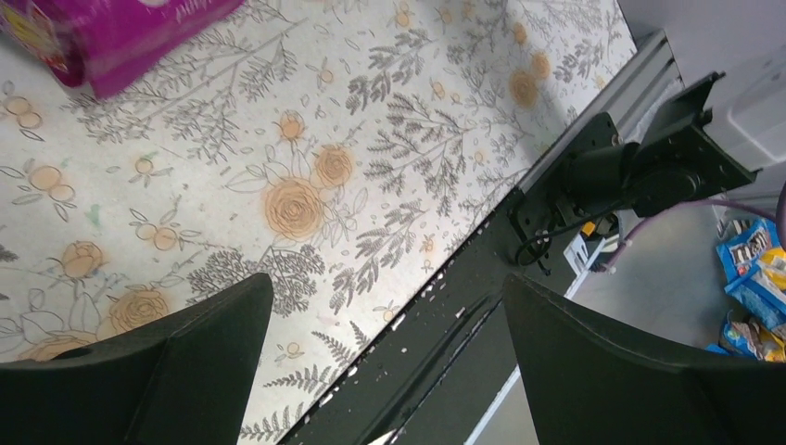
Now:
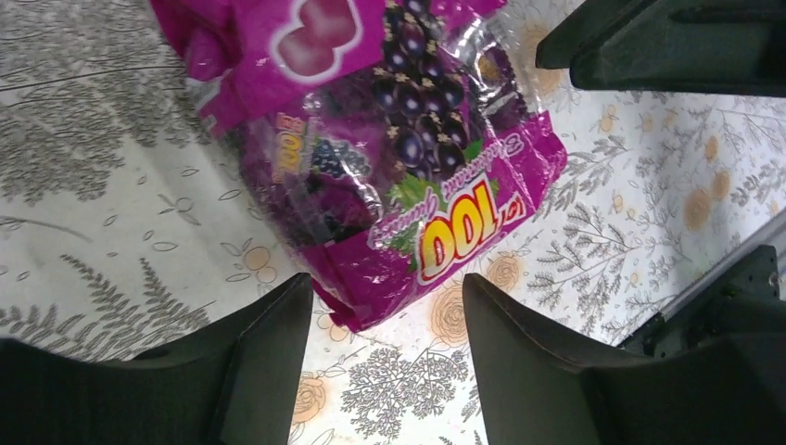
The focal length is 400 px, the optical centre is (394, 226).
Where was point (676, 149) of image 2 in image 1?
[483, 37]
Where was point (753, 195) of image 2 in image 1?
[575, 71]
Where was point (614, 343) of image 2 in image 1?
[478, 220]
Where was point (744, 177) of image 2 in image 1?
[561, 56]
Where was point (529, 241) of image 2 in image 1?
[353, 132]
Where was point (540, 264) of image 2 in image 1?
[372, 153]
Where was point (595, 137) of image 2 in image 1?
[394, 32]
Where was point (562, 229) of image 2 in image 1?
[385, 118]
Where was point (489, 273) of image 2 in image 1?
[318, 166]
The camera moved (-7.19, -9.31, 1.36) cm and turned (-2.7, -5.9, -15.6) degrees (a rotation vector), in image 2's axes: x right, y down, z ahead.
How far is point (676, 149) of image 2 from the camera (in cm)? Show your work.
Same point in image 1: (483, 37)
Lens distortion: small
Corrected for the turn = (483, 37) rotated by (2.7, 5.9, 15.6) degrees = (583, 45)
Disparity in y = 45 - 149 = -104 px
Pixels from centre = 45 - 226 = -181 px
Depth = (focal length × move down - pixels from centre × move ahead) / disparity = (400 × (-9.31) - (-181) × 1.36) / (-104) = (-3724 - (-246.16)) / (-104) = -3477.84 / (-104) = 33.4 cm
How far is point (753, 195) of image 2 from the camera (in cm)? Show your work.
Same point in image 1: (575, 71)
Lens distortion: small
Corrected for the turn = (575, 71) rotated by (2.7, 5.9, 15.6) degrees = (672, 104)
Disparity in y = 104 - 195 = -91 px
Pixels from centre = 104 - 226 = -122 px
Depth = (focal length × move down - pixels from centre × move ahead) / disparity = (400 × (-9.31) - (-122) × 1.36) / (-91) = (-3724 - (-165.92)) / (-91) = -3558.08 / (-91) = 39.1 cm
